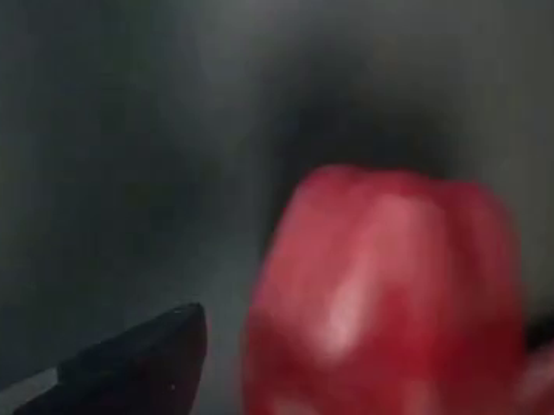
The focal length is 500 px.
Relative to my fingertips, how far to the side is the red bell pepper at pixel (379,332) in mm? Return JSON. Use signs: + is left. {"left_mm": 4}
